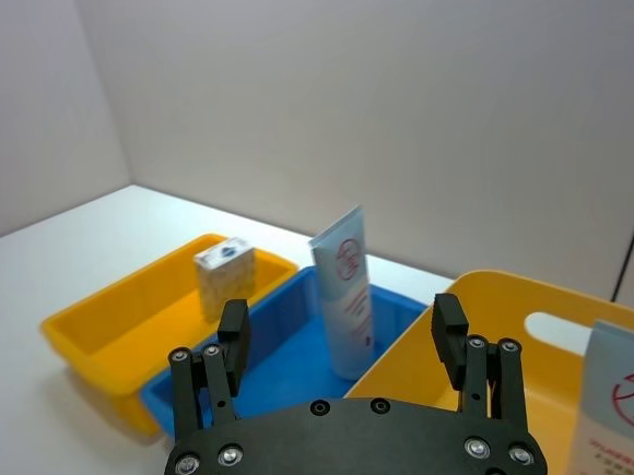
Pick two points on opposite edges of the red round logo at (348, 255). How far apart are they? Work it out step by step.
True size ≈ 3.4 cm
Endpoints: (348, 239), (348, 278)
Size in pixels = 278 − 239 = 39 px
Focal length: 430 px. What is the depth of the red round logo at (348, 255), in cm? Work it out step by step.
Distance from the camera = focal length × true size ÷ size in pixels = 430 × 3.4 ÷ 39 = 37.5 cm
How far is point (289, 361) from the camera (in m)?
0.472
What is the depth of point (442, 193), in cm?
51.5
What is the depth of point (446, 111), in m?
0.459
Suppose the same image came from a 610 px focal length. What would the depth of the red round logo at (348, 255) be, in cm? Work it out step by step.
Distance from the camera = focal length × true size ÷ size in pixels = 610 × 3.4 ÷ 39 = 53.2 cm
